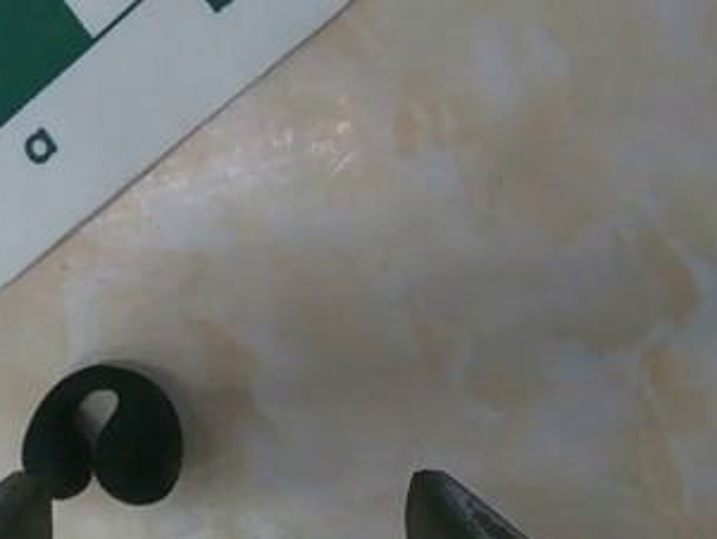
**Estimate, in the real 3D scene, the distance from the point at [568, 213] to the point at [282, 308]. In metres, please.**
~0.046 metres.

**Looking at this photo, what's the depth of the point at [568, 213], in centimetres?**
~16.0 centimetres.

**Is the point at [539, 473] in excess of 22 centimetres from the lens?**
No.

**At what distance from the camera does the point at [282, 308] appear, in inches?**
~6.5 inches.

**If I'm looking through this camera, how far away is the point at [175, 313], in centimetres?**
~16.7 centimetres.

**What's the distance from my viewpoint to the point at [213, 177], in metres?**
~0.163 metres.

